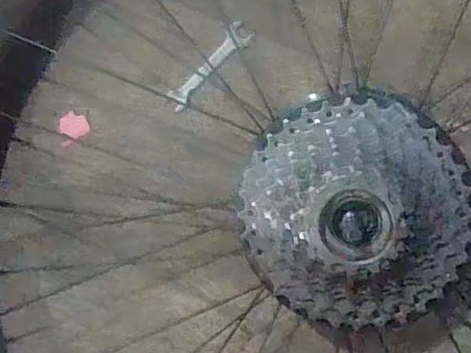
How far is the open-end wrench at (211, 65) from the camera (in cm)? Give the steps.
Edges: (174, 110), (252, 32)
Actual span across the line of sight ≈ 8.7 cm
Span in pixels = √((252 - 174)² + (110 - 32)²) = 110 px
Focal length ≈ 570 px
Depth = focal length × actual span / span in pixels = 570 × 8.7 / 110 = 45.1 cm
